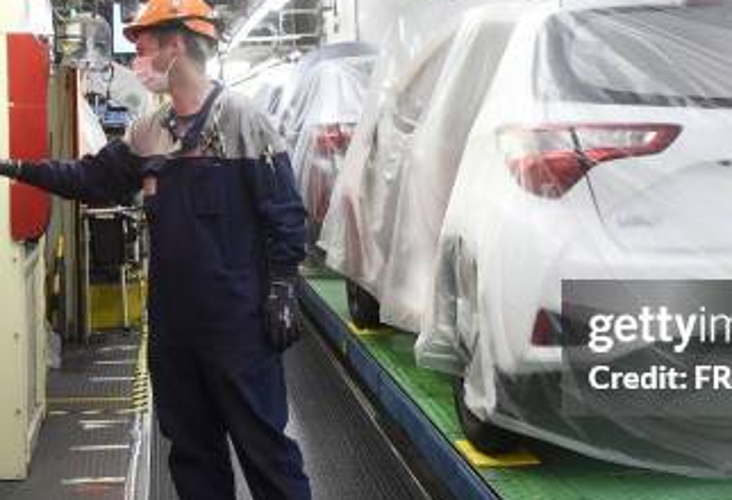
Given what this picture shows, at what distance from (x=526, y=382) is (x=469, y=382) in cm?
35

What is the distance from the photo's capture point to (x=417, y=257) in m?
4.65

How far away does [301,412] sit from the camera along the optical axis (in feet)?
18.2

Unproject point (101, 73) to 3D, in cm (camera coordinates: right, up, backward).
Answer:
(-235, 157, -953)

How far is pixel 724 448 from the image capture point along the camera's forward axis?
10.9ft

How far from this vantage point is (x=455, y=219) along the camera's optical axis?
367 centimetres

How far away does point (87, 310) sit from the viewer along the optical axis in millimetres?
6968

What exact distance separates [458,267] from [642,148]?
873 mm

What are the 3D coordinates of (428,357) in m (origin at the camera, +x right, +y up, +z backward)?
(0.23, -0.40, -3.91)

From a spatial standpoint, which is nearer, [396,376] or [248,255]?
[248,255]

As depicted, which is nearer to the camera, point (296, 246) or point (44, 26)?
point (296, 246)

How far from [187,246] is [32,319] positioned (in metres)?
1.85

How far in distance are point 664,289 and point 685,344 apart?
186 mm

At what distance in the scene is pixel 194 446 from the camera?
3.33m

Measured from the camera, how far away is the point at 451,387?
4789 millimetres

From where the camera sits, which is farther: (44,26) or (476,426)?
(44,26)

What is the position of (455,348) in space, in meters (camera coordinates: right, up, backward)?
(0.32, -0.35, -3.82)

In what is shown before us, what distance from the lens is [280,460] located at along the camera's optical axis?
319 cm

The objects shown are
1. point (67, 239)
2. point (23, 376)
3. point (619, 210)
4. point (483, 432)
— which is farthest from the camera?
point (67, 239)

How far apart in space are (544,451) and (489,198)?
1026mm

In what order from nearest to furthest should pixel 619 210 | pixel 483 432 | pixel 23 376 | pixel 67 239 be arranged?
pixel 619 210 < pixel 483 432 < pixel 23 376 < pixel 67 239

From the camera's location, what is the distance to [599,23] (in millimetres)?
3366

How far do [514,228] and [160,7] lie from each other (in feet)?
4.27
